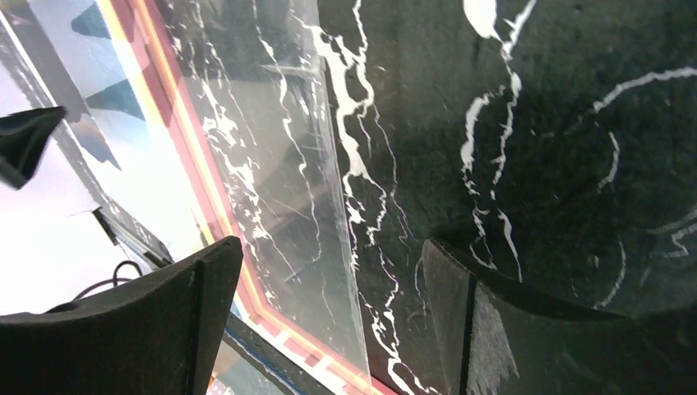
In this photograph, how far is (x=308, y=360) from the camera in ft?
1.077

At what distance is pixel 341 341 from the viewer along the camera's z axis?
270 mm

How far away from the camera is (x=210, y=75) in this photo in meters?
0.191

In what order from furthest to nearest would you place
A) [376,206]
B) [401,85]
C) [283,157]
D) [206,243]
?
[206,243], [283,157], [376,206], [401,85]

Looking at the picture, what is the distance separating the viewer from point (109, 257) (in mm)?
808

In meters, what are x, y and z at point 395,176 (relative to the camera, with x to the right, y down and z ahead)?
(0.019, -0.010, 0.144)

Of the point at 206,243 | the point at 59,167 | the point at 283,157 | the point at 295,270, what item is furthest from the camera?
the point at 59,167

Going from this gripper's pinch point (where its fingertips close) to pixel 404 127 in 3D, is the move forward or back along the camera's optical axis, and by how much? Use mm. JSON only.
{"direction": "back", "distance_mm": 21}

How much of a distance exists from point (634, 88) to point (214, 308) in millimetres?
130

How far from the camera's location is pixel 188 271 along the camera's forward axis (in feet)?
0.325

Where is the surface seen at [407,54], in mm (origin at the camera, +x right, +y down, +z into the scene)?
(18, -46, 113)

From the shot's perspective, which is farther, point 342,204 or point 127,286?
point 342,204

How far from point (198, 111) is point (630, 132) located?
216 mm

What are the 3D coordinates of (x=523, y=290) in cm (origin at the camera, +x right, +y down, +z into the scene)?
(4.3, 2.2, 8.7)

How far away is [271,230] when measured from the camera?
24.5 cm

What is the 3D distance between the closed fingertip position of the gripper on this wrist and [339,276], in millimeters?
74

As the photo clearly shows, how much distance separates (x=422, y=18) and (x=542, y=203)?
0.067 m

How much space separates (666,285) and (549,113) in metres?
0.060

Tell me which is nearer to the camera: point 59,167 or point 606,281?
point 606,281

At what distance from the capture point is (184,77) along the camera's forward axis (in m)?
0.210

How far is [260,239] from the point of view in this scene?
265 millimetres

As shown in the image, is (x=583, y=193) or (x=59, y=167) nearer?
(x=583, y=193)

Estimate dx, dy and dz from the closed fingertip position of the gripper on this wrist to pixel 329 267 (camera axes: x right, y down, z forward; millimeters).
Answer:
(-4, 23, 70)

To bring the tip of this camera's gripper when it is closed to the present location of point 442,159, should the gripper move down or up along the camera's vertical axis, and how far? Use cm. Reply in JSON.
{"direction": "up", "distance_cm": 3.2}

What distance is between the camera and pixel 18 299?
699mm

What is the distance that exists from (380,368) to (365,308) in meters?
0.062

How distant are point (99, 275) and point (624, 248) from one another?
0.968 m
